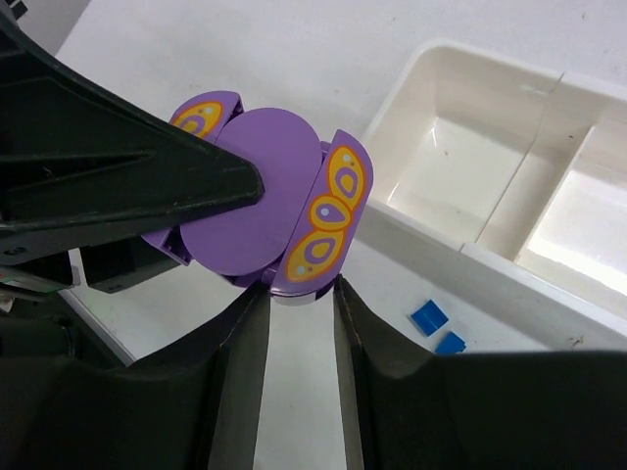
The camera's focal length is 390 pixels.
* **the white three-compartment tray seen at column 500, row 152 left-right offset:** 12.0 centimetres right
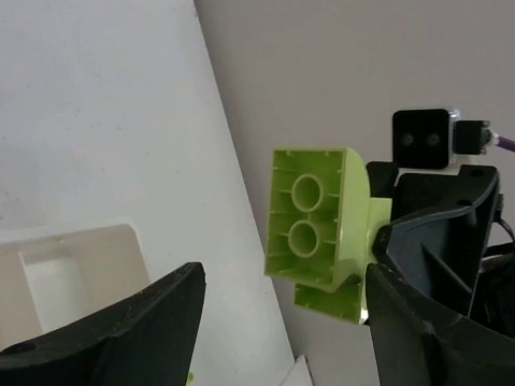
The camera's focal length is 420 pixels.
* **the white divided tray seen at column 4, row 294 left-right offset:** 18.0 centimetres left
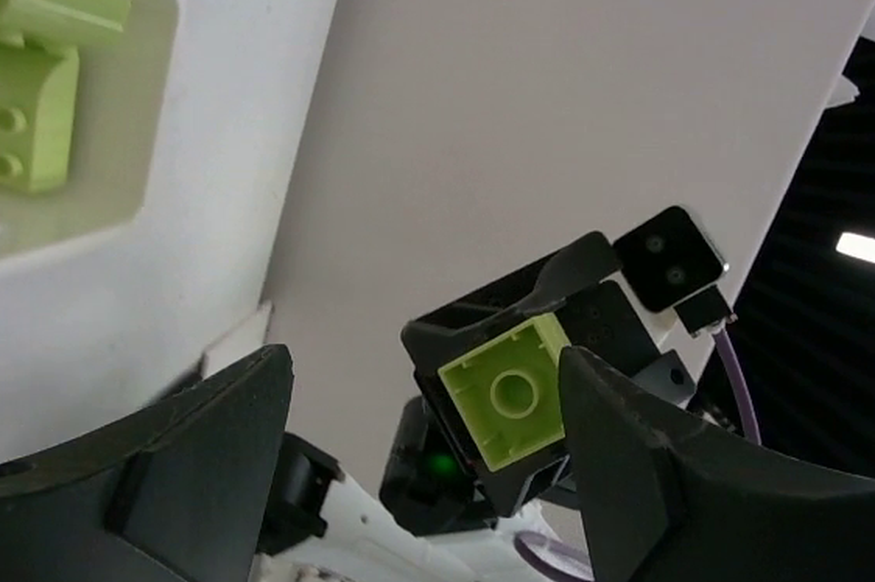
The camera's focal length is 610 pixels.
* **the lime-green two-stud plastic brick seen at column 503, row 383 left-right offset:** 1.9 centimetres right
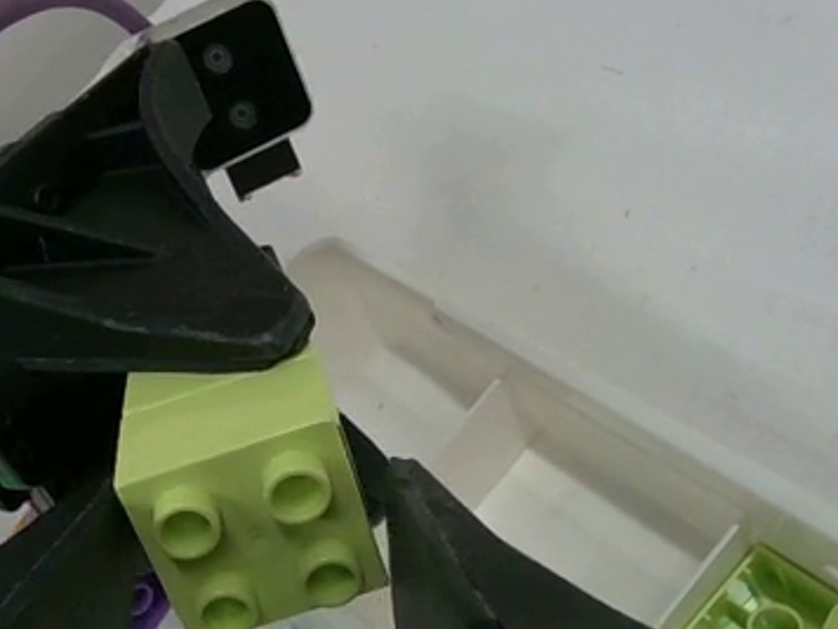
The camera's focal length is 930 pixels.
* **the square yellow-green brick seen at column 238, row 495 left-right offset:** 0.3 centimetres left
